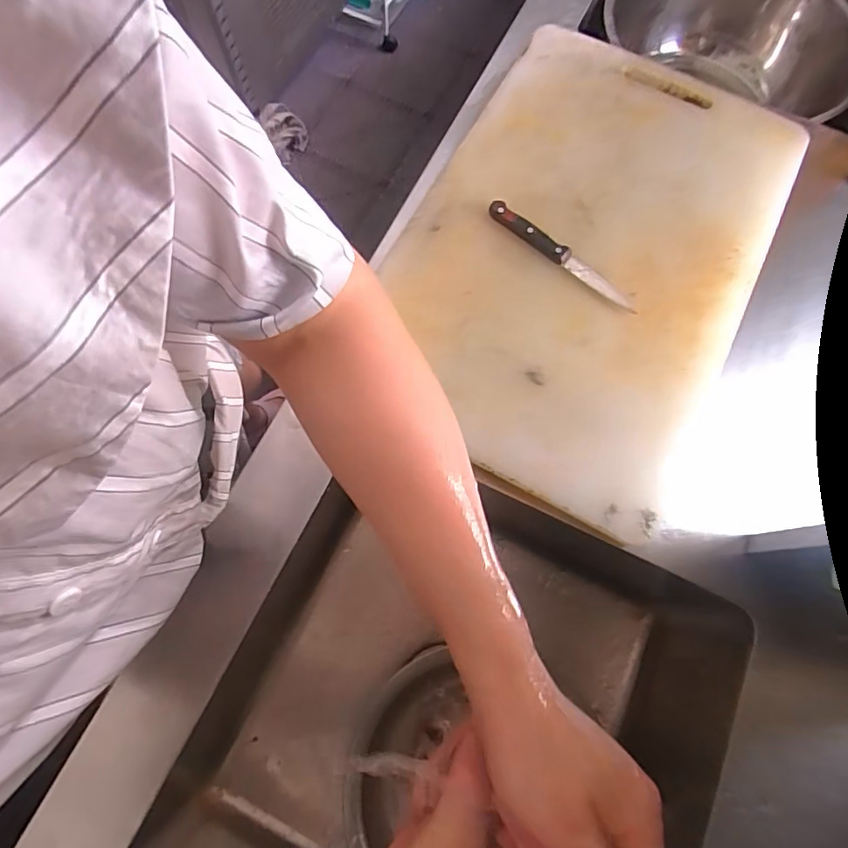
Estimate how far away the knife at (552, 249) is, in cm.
52.0
